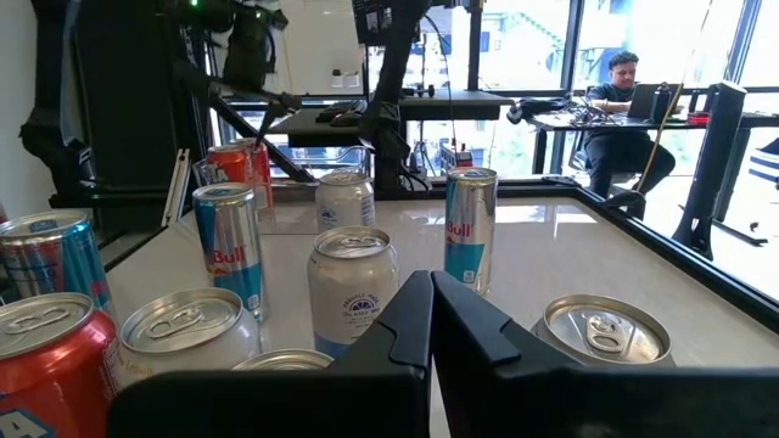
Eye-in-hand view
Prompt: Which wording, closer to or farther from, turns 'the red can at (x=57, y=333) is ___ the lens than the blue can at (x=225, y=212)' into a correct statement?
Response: closer to

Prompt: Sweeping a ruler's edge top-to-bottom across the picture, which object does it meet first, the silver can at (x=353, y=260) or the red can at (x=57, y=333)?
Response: the silver can

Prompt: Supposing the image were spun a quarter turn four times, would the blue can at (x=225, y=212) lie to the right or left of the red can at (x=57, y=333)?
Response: right

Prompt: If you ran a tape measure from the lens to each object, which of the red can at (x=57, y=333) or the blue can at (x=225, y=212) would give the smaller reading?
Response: the red can

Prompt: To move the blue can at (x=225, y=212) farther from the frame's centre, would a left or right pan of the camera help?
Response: right

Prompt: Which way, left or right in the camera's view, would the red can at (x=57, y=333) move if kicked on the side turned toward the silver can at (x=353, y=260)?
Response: left

